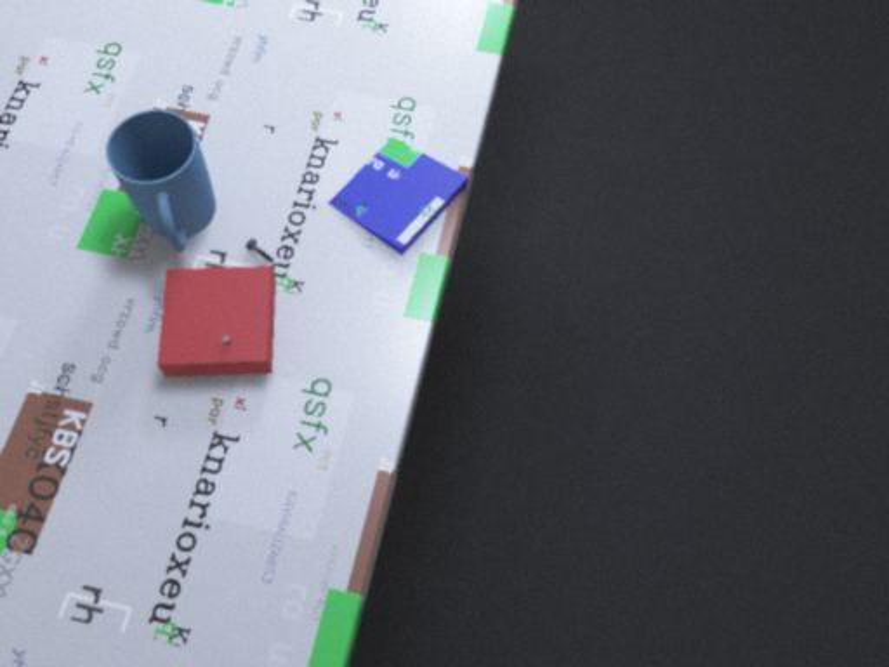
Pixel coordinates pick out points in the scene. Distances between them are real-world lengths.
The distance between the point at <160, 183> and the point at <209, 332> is 0.133 metres.
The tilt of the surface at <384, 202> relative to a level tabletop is 9 deg.
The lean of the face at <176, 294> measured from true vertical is 90 deg.
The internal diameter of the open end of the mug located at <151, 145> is 0.074 metres.
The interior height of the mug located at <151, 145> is 0.096 metres.
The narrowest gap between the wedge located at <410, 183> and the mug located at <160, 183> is 0.105 metres.
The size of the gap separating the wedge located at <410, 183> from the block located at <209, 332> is 0.092 metres.
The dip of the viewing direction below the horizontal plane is 65 deg.
